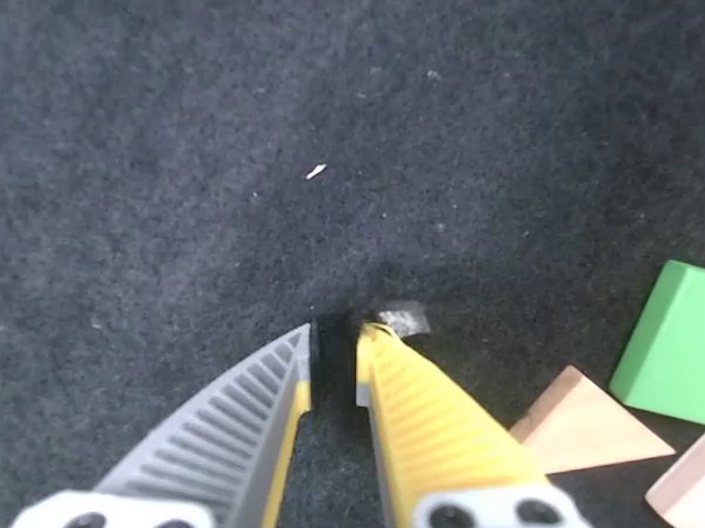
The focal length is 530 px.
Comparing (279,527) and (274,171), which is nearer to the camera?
(274,171)

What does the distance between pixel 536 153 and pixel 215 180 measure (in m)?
0.07

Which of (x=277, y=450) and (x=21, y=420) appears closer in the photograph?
(x=277, y=450)

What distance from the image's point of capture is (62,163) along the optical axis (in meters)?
0.11

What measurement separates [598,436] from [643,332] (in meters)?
0.03

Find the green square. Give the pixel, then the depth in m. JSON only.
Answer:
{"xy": [683, 344], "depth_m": 0.123}

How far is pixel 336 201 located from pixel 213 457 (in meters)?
0.06

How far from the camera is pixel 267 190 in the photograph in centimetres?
11.5

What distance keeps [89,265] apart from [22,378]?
3.3cm

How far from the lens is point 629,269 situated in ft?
0.41

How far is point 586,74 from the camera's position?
0.11 m

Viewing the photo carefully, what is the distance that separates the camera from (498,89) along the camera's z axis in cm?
11.3

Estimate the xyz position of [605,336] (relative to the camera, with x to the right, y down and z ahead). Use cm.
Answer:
(6.1, 1.7, 13.0)

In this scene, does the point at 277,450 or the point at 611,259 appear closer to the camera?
the point at 277,450

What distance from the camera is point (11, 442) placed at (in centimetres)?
12.7

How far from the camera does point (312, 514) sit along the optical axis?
13.7 cm

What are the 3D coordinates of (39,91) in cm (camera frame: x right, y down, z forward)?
(-6.4, -3.5, 10.7)

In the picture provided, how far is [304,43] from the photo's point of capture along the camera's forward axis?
0.11m
